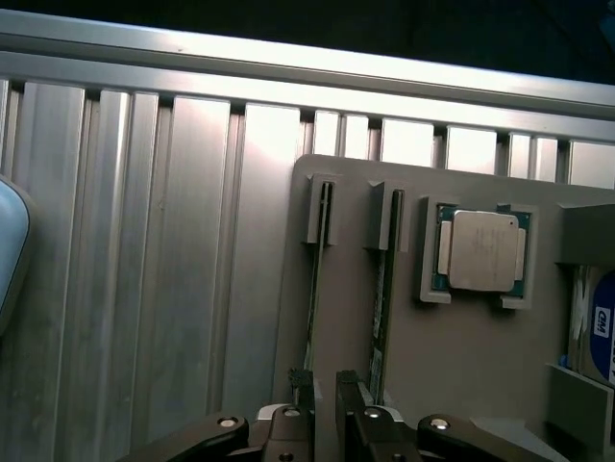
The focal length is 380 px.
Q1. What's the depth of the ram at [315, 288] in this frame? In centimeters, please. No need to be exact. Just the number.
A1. 19

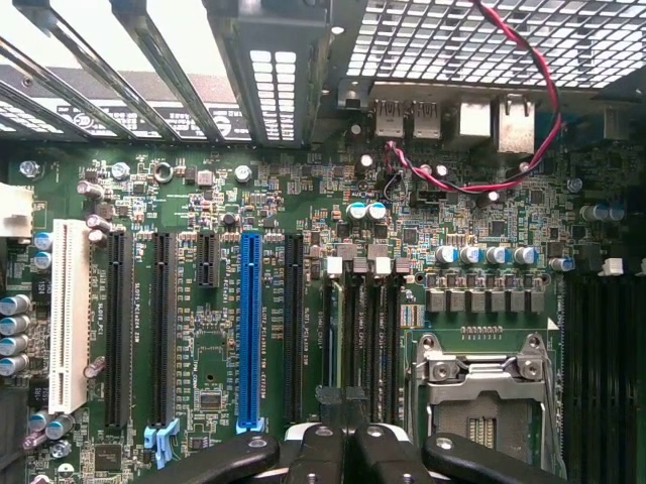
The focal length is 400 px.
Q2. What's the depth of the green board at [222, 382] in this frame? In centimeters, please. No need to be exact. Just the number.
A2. 19

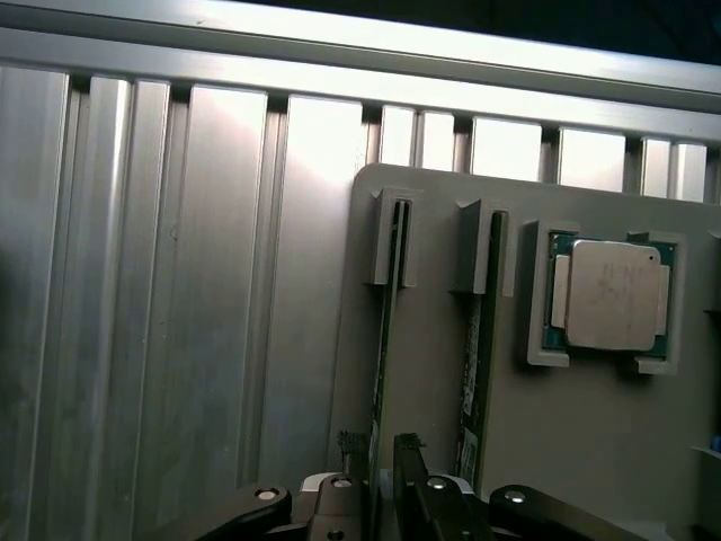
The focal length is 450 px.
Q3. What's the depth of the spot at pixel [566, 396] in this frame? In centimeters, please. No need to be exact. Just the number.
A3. 19

